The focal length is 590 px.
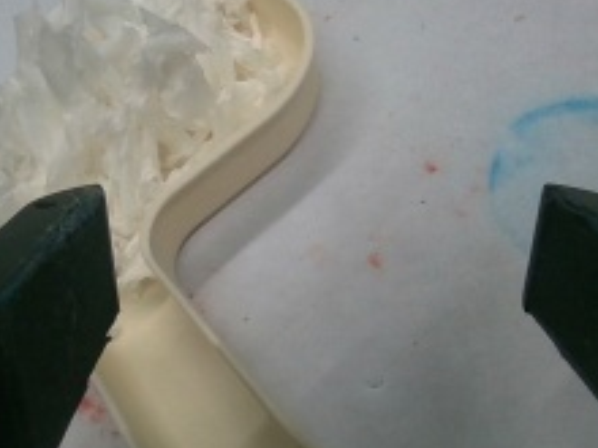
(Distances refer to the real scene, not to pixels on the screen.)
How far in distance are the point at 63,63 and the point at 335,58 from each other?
0.077 meters

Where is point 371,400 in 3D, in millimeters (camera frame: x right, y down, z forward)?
(15, 38, 123)

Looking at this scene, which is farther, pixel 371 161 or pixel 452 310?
pixel 371 161

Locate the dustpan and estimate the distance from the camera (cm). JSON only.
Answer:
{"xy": [237, 177], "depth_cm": 15.4}

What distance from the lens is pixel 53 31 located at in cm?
14.4

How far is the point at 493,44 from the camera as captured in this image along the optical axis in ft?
0.549

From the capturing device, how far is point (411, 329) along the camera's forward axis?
129 mm

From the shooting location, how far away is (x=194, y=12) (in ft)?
0.547

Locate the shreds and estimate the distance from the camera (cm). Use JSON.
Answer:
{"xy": [107, 82], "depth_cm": 15.0}

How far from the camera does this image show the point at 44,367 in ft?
0.258

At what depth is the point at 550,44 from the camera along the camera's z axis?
163mm

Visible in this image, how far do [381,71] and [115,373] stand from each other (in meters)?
0.109

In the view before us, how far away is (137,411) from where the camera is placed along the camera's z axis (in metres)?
0.134

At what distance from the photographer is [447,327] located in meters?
0.128

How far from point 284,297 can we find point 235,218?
2.8 cm

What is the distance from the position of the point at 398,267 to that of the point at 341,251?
1.5 centimetres

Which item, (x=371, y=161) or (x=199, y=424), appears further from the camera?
(x=371, y=161)

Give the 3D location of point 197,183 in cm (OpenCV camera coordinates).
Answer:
(-2.5, -1.0, 14.6)

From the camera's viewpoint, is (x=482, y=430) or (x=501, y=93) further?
(x=501, y=93)
